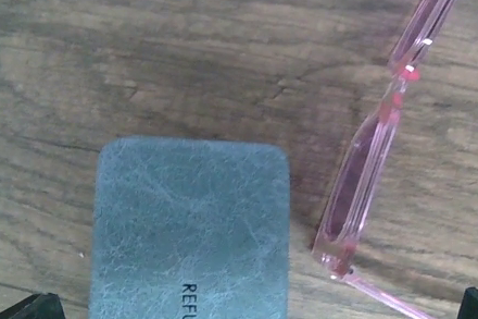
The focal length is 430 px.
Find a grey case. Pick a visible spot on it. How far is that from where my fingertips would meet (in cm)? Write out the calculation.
Where the fingertips would meet: at (262, 317), depth ≈ 9.5 cm
Grey case: at (191, 253), depth ≈ 14.1 cm
Ahead = object depth − fingertip depth = 14.1 − 9.5 = 4.6 cm
Right of the fingertips ≈ -2.3 cm
Down from the fingertips ≈ -0.5 cm
Straight-line distance = √(ahead² + right² + down²) = √(4.6² + (-2.3)² + (-0.5)²) = 5.2 cm
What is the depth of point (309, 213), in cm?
18.2
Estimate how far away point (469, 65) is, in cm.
19.6
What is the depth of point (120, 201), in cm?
14.0
